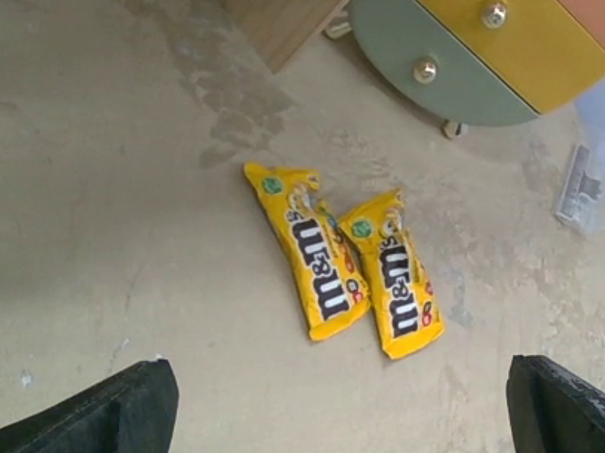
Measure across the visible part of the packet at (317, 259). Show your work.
True size ≈ 12.5 cm
Opposite edges: (280, 167), (344, 326)
Size in the image = sqrt((344 - 280)^2 + (326 - 167)^2) = 171 px
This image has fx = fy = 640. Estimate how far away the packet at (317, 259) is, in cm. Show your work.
Depth = focal length * true size / size in the image = 640 * 12.5 / 171 = 46.8 cm
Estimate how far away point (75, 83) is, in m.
0.40
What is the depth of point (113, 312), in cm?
36.3
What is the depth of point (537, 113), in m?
0.57
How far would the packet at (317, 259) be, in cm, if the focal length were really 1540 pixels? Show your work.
Depth = focal length * true size / size in the image = 1540 * 12.5 / 171 = 112.6 cm
